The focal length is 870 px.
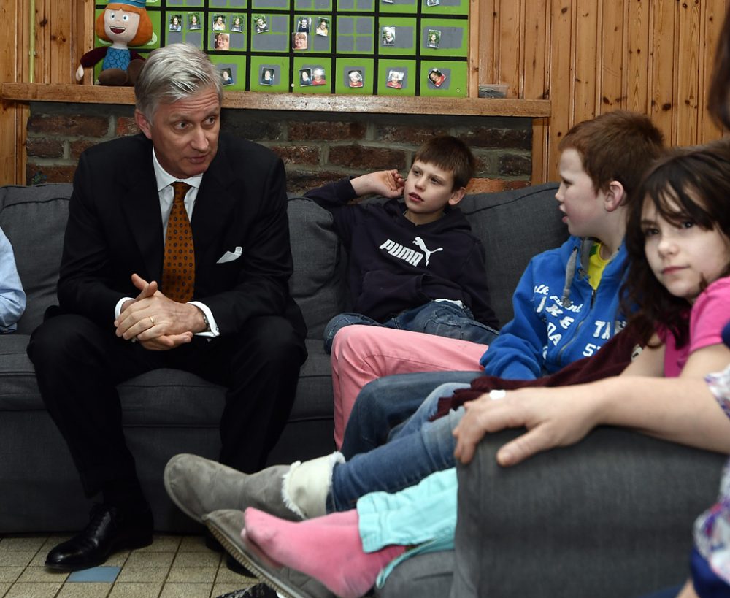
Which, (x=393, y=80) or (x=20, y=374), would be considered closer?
(x=20, y=374)

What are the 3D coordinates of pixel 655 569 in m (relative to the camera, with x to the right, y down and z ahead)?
(0.32, 0.30, 0.96)

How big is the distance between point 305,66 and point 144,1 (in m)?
0.64

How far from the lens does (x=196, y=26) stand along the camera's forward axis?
331 centimetres

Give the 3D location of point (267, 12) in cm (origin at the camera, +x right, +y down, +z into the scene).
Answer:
(-37, -109, 332)

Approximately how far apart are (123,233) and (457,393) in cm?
115

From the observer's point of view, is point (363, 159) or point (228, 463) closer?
point (228, 463)

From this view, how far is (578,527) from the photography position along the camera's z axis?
94cm

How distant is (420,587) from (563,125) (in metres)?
2.65

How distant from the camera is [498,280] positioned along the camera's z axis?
8.37 feet

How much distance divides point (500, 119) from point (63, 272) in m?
1.76

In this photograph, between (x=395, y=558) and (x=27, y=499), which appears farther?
(x=27, y=499)

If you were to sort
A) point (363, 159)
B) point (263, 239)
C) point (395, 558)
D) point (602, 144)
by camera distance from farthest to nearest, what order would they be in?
point (363, 159), point (263, 239), point (602, 144), point (395, 558)

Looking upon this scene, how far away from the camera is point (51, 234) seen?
261 centimetres

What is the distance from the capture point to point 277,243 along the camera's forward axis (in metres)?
2.27

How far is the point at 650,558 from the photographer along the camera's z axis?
96cm

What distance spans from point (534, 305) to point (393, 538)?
86cm

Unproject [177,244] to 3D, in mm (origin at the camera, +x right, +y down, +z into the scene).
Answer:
(-477, -139, 2215)

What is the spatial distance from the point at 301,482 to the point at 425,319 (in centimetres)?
97

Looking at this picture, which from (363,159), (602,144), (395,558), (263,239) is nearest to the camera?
(395,558)

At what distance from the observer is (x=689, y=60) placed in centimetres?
343

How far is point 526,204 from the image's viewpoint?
8.55ft

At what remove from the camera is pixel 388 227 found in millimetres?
2564
